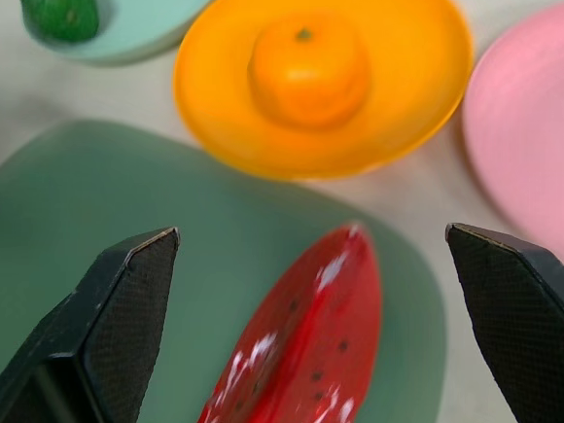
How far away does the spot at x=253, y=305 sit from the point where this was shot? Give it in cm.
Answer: 20.4 centimetres.
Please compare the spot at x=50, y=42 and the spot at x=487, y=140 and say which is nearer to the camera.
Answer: The spot at x=487, y=140.
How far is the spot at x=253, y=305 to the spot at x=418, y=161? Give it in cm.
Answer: 12.7 centimetres.
